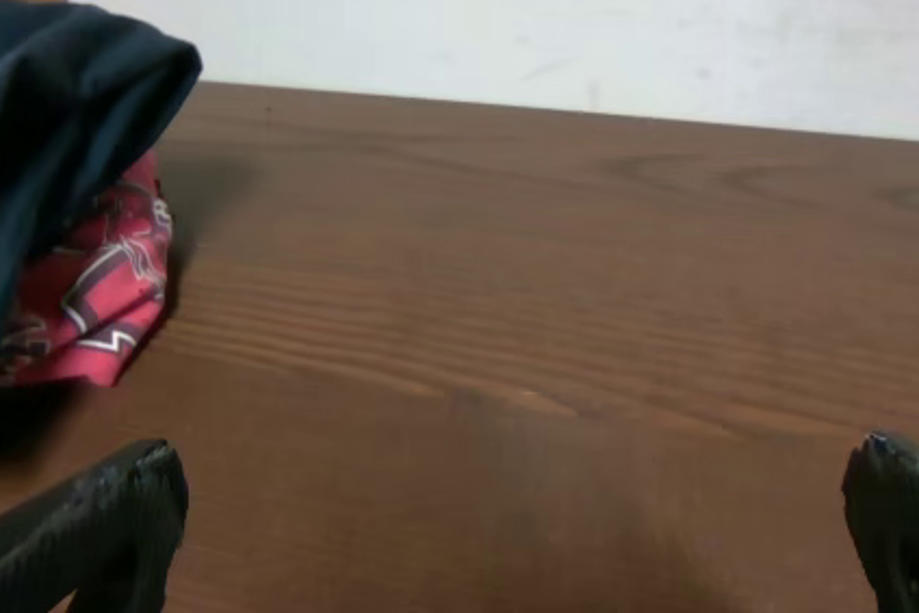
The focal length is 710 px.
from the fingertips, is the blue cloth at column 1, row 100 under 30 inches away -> Yes.
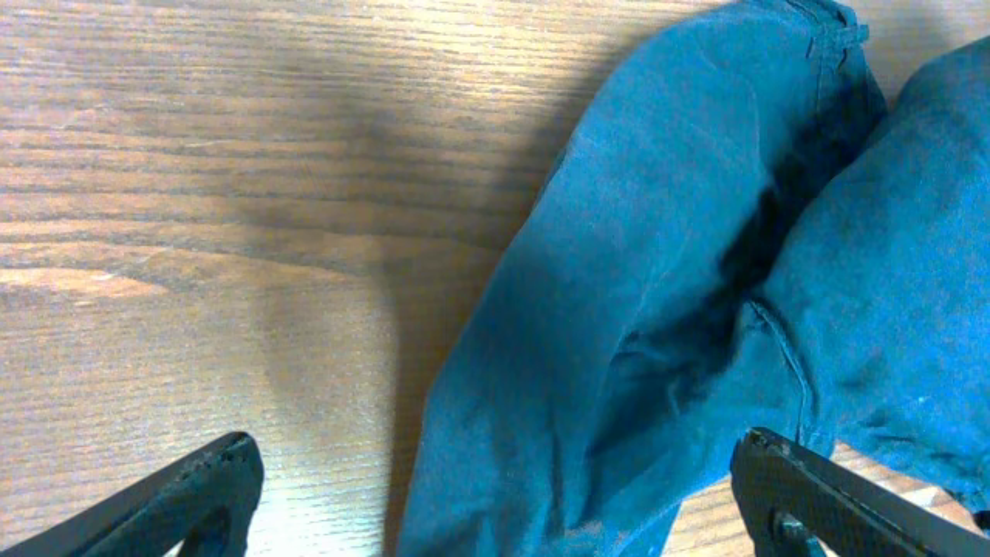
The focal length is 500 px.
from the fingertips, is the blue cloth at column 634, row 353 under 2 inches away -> No.
